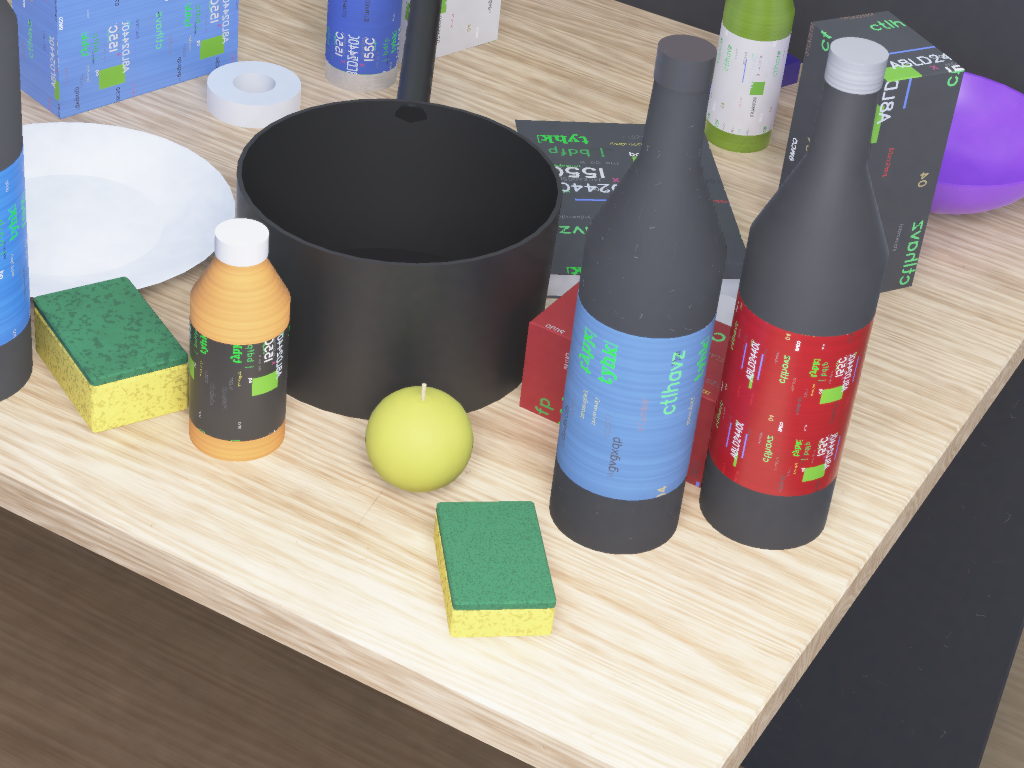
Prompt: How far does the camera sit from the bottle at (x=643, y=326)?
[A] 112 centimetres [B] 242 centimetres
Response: A

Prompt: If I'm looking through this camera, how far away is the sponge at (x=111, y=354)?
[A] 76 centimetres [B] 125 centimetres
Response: B

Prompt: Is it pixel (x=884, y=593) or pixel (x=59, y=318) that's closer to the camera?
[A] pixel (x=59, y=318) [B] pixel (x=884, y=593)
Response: A

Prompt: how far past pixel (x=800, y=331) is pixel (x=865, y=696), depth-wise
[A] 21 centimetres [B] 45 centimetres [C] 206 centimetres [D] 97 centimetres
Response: D

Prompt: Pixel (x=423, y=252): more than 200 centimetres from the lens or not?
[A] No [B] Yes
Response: A

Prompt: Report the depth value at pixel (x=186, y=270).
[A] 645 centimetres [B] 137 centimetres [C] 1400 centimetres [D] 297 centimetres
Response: B

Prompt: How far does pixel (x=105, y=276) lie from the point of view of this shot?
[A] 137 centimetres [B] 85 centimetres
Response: A

